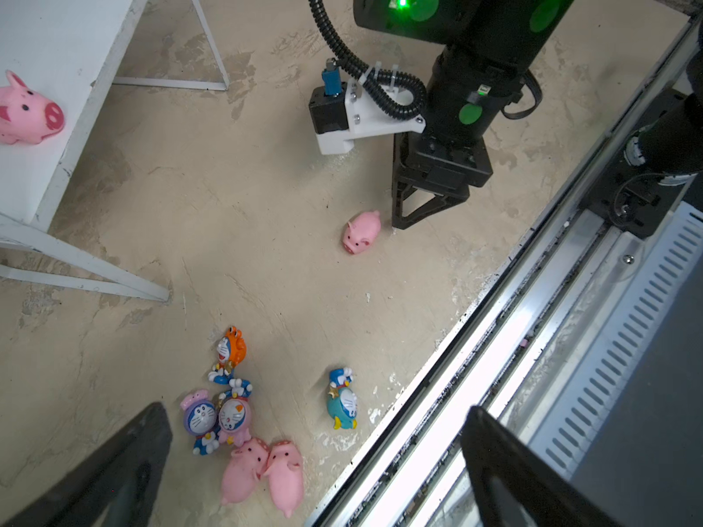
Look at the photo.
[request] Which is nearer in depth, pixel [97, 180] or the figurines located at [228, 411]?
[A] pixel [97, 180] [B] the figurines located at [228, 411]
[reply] [B]
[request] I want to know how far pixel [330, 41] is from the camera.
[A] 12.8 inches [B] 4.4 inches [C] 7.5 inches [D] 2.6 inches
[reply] [C]
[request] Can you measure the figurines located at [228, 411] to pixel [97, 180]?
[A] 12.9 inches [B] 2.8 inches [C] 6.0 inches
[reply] [A]
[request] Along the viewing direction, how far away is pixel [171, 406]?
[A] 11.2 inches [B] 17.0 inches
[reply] [A]
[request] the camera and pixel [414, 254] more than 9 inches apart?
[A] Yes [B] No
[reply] [A]
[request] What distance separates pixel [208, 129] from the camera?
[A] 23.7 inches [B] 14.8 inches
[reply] [B]
